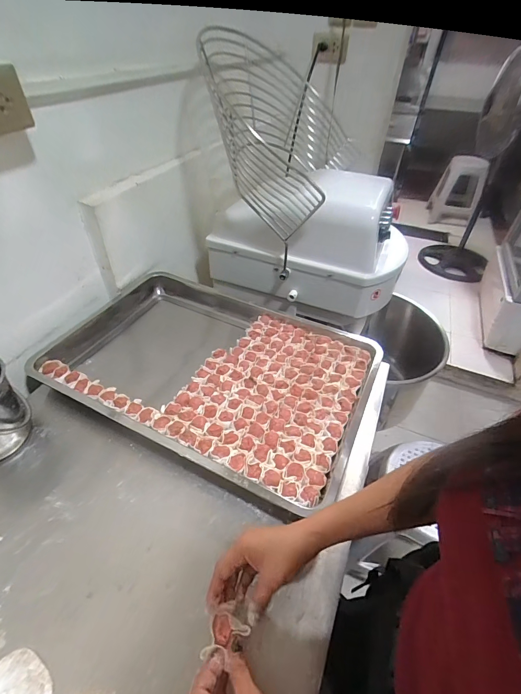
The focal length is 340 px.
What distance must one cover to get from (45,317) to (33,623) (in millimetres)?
497

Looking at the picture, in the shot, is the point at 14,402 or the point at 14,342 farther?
the point at 14,342

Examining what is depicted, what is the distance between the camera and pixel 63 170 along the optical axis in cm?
63.7

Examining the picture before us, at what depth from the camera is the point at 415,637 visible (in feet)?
0.893

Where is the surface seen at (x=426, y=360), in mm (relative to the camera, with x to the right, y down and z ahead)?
(623, 50, 1274)

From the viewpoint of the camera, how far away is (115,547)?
0.453 m

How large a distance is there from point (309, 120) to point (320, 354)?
78.9 cm

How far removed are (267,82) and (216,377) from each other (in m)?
0.890

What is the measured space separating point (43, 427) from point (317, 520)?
1.608ft

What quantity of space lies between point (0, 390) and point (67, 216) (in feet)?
1.206

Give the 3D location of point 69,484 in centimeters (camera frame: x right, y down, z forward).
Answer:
(-28.9, 20.8, 51.3)

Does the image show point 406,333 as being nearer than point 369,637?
No

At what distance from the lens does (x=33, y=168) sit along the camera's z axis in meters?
0.582

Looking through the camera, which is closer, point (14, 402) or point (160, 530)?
point (160, 530)

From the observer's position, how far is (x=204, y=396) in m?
0.605

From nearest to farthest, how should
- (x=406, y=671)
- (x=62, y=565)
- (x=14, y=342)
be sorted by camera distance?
(x=406, y=671), (x=62, y=565), (x=14, y=342)

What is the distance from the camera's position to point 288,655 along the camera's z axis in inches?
15.00

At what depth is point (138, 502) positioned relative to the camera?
498mm

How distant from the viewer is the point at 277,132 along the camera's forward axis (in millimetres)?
1020

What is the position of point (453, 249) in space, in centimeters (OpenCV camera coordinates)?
(131.6, -66.8, 230.6)

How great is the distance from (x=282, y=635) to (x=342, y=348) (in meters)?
0.472

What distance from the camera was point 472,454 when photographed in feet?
0.781

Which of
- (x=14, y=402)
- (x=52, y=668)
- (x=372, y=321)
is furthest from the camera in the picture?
(x=372, y=321)
